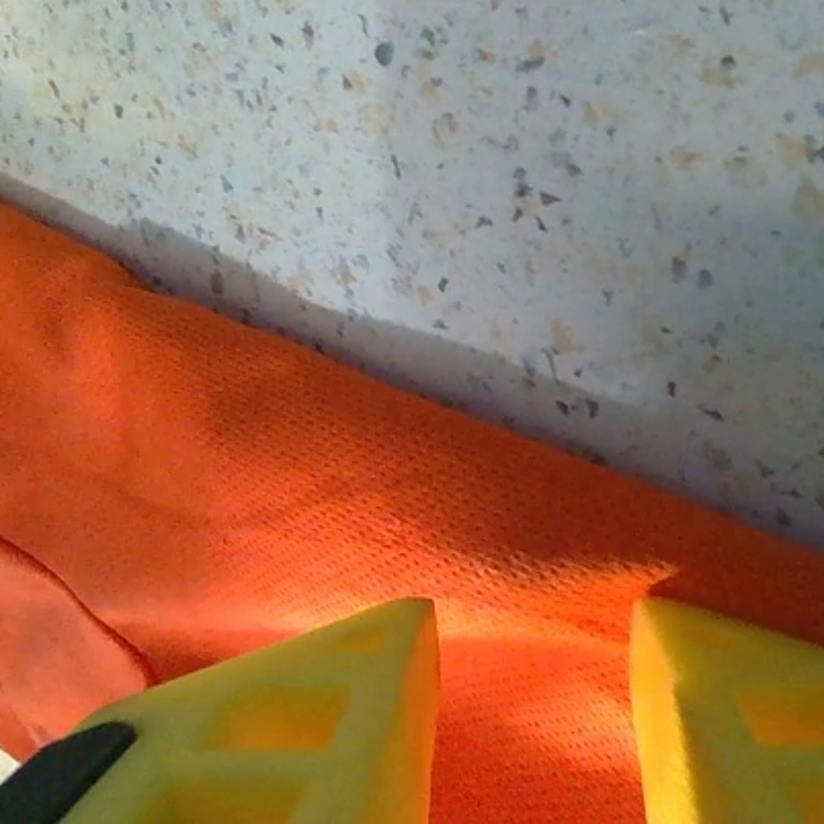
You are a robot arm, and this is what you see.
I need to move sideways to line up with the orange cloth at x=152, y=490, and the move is 7.5 centimeters to the left.
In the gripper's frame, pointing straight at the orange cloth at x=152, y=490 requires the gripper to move down.
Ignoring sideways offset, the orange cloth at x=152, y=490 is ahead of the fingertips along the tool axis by 6.1 centimeters.
